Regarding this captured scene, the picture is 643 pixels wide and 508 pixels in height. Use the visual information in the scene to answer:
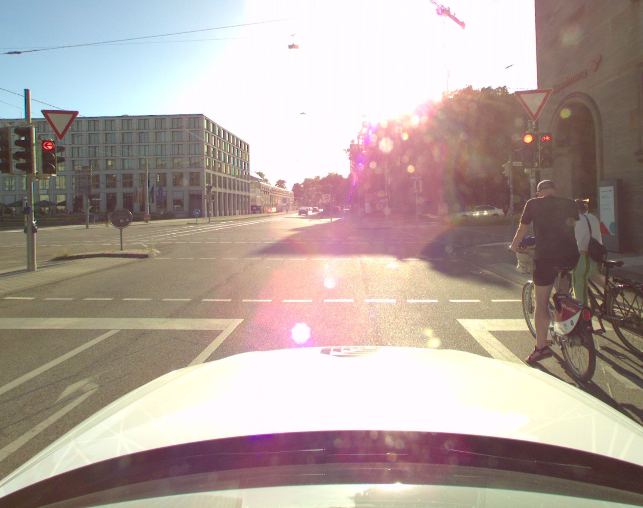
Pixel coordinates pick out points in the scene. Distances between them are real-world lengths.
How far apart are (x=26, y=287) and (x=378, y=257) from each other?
27.7 ft

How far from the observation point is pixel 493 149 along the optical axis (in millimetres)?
39717

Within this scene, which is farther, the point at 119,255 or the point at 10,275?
the point at 119,255

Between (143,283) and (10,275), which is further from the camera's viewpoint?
(10,275)

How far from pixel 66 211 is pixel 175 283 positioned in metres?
89.0

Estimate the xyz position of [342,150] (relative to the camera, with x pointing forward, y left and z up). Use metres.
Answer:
(50.94, -3.02, 14.47)

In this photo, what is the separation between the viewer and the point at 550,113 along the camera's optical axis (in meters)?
12.6

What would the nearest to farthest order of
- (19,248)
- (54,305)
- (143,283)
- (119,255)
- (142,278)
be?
(54,305) < (143,283) < (142,278) < (119,255) < (19,248)

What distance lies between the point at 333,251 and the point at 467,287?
6652mm

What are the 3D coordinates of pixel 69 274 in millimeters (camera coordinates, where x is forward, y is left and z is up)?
(9268, 5903, -411)

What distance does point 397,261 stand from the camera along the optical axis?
10.9 meters

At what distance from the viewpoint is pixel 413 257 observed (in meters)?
11.6

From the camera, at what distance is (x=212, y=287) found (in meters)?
7.59

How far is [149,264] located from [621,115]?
13575 millimetres

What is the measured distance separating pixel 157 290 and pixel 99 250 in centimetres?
944

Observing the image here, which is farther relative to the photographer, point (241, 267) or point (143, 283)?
point (241, 267)

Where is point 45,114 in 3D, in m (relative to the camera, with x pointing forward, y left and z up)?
(9.23, 6.78, 3.42)

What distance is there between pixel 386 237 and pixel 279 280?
11.2 metres

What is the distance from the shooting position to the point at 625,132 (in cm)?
906

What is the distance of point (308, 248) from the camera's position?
1432 centimetres

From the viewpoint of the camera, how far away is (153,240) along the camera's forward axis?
1949cm

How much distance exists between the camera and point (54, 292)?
7408 millimetres

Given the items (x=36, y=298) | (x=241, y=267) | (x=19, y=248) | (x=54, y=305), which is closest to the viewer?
(x=54, y=305)
